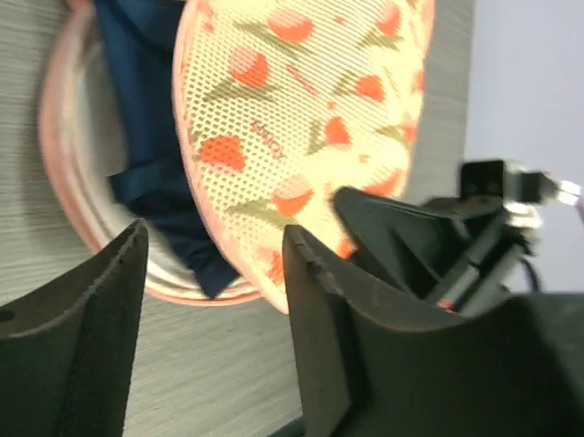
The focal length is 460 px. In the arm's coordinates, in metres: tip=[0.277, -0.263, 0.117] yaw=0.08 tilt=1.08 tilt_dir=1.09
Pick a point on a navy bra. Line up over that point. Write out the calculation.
Navy bra: pixel (137, 22)
Going straight down, the gripper lands at: (94, 214)
Error right in the picture ≈ 0.014 m
Error up in the picture ≈ 0.086 m
Picture right, in the arm's axes = (cos(yaw), sin(yaw)) = (cos(0.08), sin(0.08)) = (0.997, 0.080)
Picture up, in the arm's axes = (-sin(yaw), cos(yaw)) = (-0.080, 0.997)
Move = error right × picture right + error up × picture up = 0.014 × (0.997, 0.080) + 0.086 × (-0.080, 0.997) = (0.007, 0.087) m
Goal = tip + move = (0.277, -0.263) + (0.007, 0.087) = (0.284, -0.176) m
Distance to move = √(0.007² + 0.087²) = 0.087 m
Lined up to begin with (within 0.02 m)? 0.087 ≥ 0.02, so no
